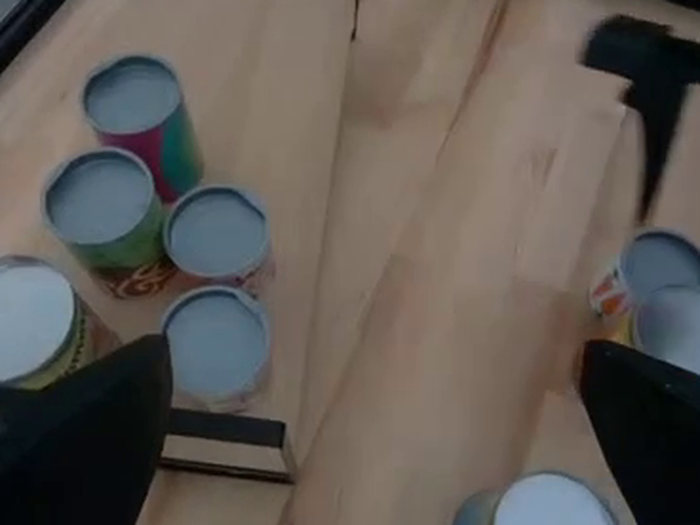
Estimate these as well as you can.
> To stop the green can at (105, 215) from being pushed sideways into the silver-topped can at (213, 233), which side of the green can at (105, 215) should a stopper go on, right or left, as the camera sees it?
right
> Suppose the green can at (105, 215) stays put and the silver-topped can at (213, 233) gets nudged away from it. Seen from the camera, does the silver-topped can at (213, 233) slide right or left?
right
